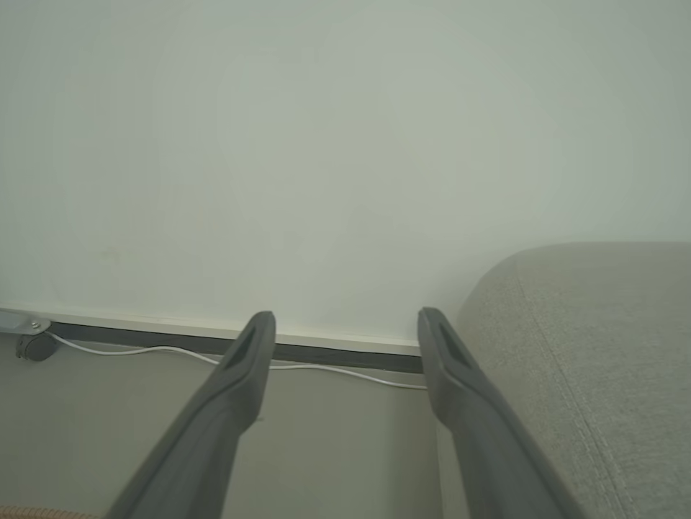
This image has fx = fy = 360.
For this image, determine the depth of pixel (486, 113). 17 inches
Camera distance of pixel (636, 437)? 6 inches
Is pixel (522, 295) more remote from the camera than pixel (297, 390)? no
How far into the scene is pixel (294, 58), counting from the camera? 17 inches
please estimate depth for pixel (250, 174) 20 inches
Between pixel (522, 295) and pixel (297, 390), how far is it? 18 inches
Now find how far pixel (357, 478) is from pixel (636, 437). 16 inches
